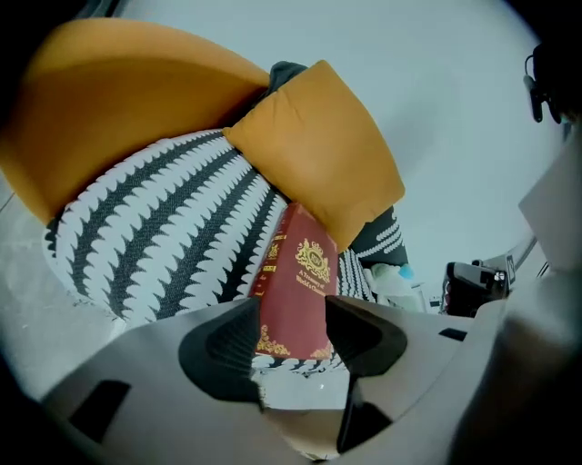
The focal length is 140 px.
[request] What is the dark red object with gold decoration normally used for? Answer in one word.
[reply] Reading
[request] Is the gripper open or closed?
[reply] The gripper is open.
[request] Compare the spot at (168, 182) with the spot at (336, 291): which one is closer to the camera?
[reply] The spot at (168, 182)
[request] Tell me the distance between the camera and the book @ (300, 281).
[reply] Roughly 20.6 centimetres
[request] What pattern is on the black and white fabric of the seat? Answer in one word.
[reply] Stripes
